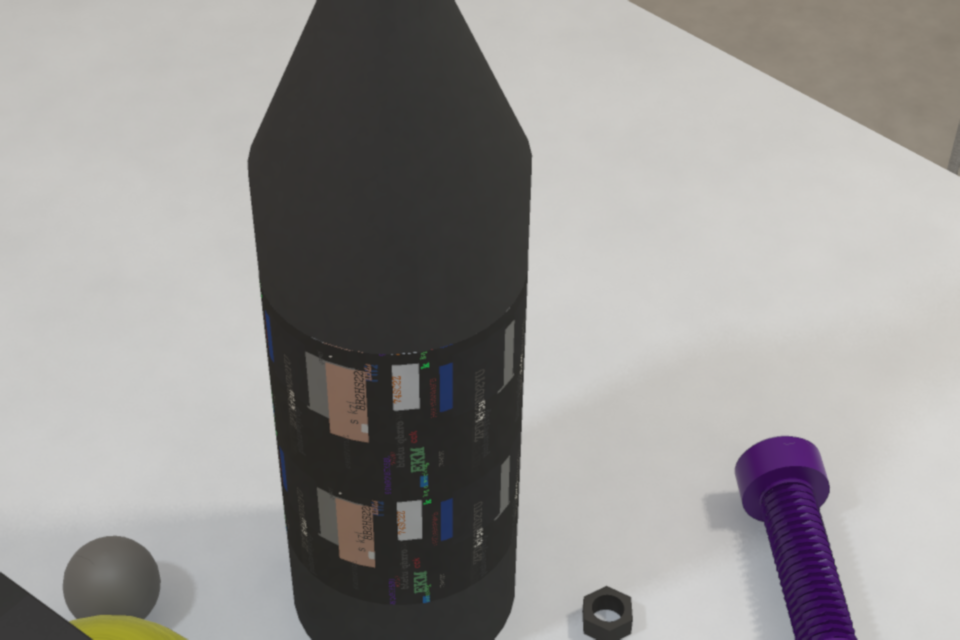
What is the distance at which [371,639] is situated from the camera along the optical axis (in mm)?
544

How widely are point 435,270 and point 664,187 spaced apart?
0.321 meters

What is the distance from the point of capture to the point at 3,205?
0.727m

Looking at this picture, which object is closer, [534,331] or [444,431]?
[444,431]

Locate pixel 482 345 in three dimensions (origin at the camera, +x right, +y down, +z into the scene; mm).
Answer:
(1, 7, 464)

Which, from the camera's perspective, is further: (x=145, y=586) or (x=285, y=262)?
(x=145, y=586)

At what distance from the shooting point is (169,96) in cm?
78.4

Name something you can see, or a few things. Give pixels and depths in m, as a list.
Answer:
- nut (610,603): 0.575 m

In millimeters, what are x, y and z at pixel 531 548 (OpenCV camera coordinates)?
(18, 80, 597)

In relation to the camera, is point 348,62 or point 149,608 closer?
point 348,62

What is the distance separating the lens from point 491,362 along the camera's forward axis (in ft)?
1.551

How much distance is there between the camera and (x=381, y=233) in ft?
1.400

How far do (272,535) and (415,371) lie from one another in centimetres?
16.4

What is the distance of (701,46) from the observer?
817 mm

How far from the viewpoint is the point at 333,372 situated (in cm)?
46.3

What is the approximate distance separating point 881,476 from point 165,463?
26.1cm

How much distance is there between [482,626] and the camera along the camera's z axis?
55.6 cm

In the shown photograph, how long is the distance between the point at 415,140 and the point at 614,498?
231mm
